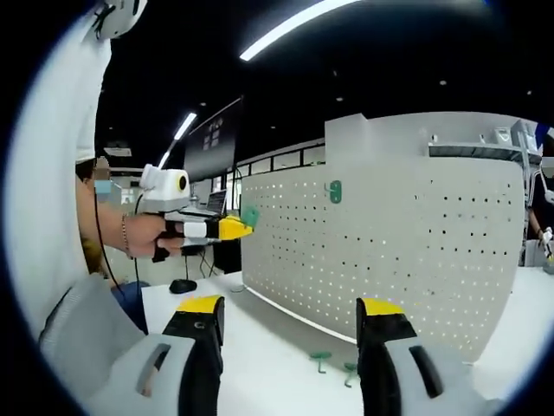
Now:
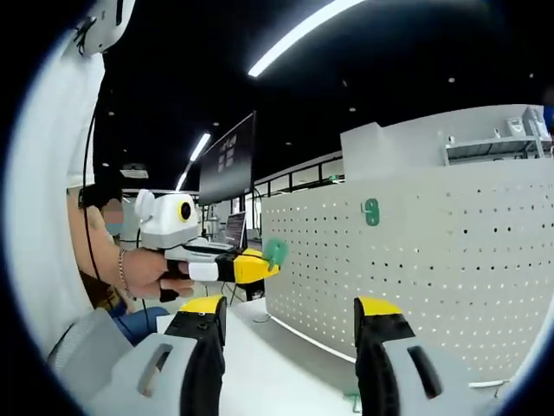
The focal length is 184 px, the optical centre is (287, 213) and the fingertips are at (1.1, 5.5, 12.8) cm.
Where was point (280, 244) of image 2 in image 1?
[255, 211]
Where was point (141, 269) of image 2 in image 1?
[143, 230]
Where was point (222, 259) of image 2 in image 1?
[210, 220]
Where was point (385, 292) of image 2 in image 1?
[353, 262]
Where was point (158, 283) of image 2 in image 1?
[155, 242]
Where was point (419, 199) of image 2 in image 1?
[390, 182]
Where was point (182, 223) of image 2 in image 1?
[179, 192]
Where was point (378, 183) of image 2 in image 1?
[352, 166]
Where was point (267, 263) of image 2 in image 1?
[244, 224]
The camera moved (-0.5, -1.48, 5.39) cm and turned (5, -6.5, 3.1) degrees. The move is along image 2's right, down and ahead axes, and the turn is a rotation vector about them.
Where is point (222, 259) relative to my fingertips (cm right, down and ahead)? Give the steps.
In image 1: (210, 220)
Lens distortion: too large to triangulate
Depth ~ 18.1 cm
Right of the camera ~ -6.8 cm
Down from the camera ~ 4.9 cm
From the fingertips = (right, down, depth) - fingertips = (-6.8, 4.9, 18.1) - (1.1, 5.5, 12.8) = (-7.9, -0.6, 5.3) cm
Between the fingers? no
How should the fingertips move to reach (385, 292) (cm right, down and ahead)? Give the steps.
In image 1: (353, 262)
Lens distortion: too large to triangulate
Depth ~ 25.1 cm
Right of the camera ~ 16.2 cm
Down from the camera ~ 13.1 cm
From the fingertips = (right, down, depth) - fingertips = (16.2, 13.1, 25.1) - (1.1, 5.5, 12.8) = (15.1, 7.6, 12.3) cm
Between the fingers? no
